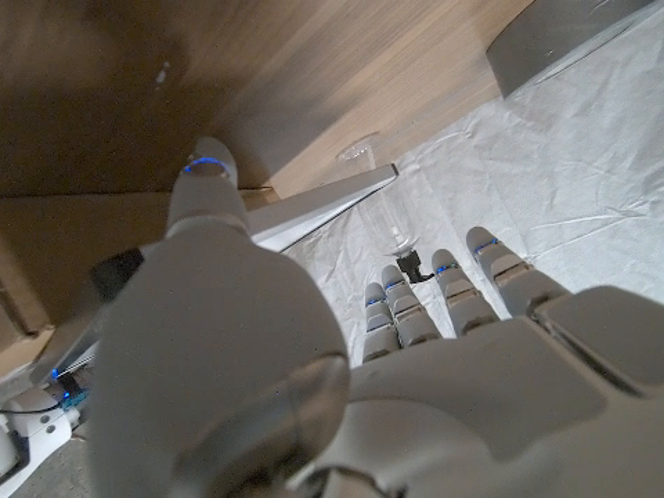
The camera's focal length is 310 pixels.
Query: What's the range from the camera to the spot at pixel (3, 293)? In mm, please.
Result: Around 141 millimeters
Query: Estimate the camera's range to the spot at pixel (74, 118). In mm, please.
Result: Around 132 millimeters
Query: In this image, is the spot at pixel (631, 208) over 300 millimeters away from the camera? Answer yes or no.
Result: Yes
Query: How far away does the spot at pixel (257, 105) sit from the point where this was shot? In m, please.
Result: Around 0.193 meters
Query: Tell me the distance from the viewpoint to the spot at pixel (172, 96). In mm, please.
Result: Around 147 millimeters
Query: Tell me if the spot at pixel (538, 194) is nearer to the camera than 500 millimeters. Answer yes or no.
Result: No
